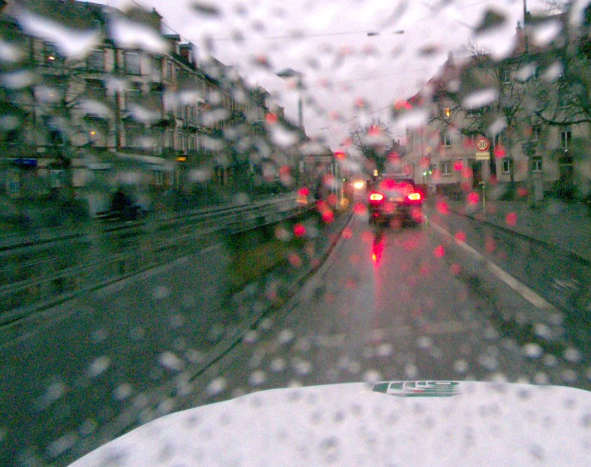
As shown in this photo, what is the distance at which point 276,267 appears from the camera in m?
9.00

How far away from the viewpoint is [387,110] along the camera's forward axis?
2171 centimetres

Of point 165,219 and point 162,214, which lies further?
point 162,214

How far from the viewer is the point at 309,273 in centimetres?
886

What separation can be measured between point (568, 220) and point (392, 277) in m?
9.65

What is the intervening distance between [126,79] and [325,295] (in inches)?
2091

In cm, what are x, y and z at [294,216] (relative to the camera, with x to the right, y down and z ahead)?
(3, -33, 1018)

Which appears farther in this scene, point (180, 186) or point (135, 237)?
point (180, 186)

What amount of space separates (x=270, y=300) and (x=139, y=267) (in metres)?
4.42

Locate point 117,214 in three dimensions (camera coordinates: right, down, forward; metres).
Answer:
(-7.49, -0.92, 25.46)

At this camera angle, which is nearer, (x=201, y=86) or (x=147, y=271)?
(x=147, y=271)

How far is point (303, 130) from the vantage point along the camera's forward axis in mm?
12433

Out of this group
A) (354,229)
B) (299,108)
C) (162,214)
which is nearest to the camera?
(299,108)

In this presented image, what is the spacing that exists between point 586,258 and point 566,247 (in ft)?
3.71

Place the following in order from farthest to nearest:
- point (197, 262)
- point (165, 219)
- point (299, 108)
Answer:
point (165, 219)
point (299, 108)
point (197, 262)

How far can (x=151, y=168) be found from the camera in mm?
25385

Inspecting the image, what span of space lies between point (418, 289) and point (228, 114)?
7596 centimetres

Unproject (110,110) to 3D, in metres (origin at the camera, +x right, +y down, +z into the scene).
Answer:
(-17.33, -12.00, 55.35)

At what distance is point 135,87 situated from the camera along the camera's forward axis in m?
55.7

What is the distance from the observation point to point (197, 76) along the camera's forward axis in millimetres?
67735

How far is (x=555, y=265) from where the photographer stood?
889 centimetres

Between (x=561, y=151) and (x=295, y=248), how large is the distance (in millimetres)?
44675

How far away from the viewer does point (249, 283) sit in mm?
7474
